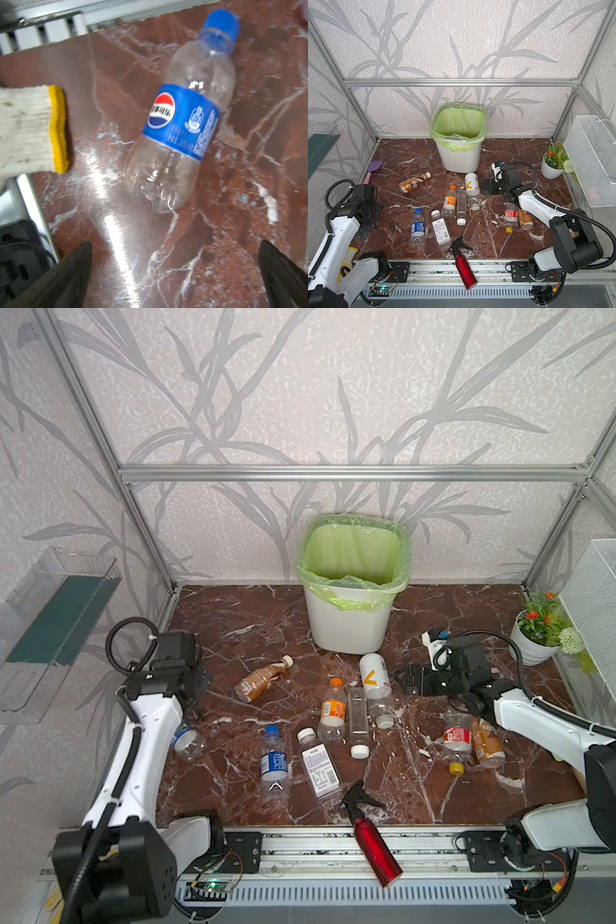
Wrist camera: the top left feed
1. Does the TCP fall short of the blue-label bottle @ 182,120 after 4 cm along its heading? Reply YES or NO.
YES
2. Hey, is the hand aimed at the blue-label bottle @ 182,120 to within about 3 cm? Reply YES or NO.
NO
